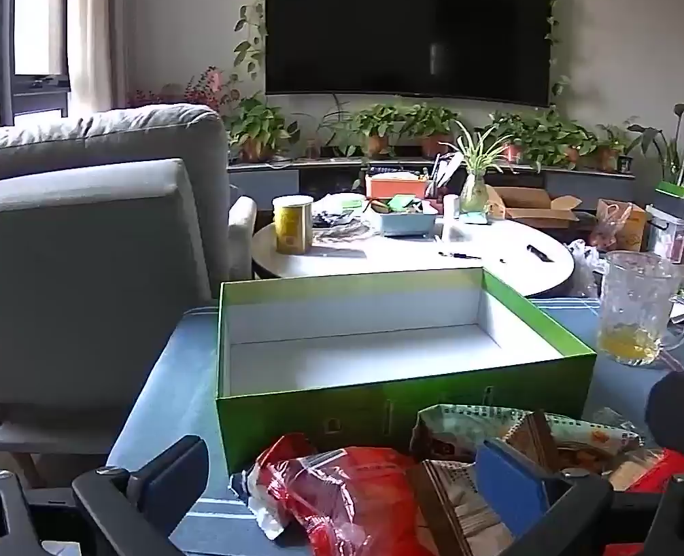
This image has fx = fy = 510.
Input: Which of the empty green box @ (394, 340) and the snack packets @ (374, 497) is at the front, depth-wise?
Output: The snack packets
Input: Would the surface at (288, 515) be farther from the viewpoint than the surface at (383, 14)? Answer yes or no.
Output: No
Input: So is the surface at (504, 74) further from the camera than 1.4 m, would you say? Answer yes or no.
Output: Yes
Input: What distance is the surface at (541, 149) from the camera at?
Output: 2.63 m
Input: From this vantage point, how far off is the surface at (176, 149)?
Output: 0.66 m
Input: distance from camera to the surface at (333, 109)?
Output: 2.64 m
